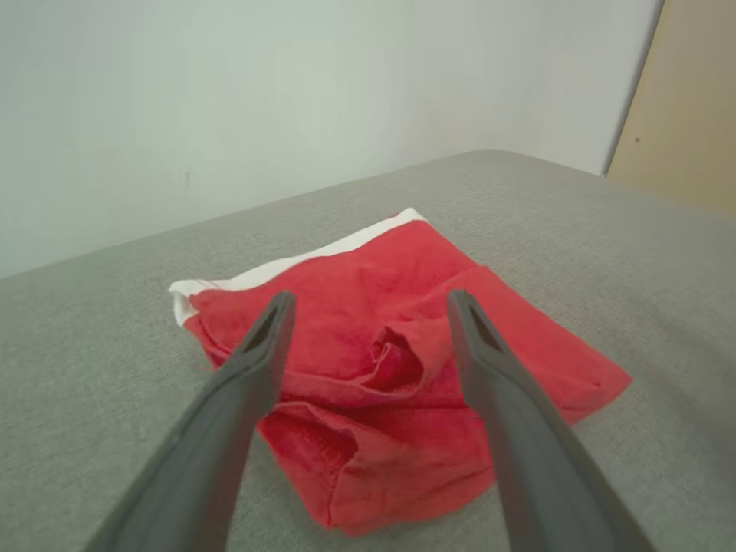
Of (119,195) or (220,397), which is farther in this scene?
(119,195)

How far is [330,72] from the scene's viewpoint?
0.569 meters

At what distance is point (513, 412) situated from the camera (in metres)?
0.074

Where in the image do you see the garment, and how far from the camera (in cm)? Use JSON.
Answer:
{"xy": [397, 359], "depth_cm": 16.0}

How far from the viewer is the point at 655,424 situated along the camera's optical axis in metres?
0.195

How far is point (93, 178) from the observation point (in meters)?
0.447

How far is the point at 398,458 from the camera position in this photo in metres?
0.143

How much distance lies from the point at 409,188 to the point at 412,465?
1.132ft

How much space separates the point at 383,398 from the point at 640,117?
1153 mm

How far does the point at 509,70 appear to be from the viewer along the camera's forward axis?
0.787 meters

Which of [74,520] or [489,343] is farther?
[74,520]

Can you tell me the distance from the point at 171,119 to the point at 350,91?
10.80 inches

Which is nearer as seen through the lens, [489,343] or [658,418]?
[489,343]

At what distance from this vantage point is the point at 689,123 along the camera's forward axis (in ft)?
2.785

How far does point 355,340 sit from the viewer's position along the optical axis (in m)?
0.179

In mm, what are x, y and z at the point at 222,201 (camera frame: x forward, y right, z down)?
(554, -216, -111)

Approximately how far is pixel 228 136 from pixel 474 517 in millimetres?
532

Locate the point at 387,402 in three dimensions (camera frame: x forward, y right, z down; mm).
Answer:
(156, 8, 54)
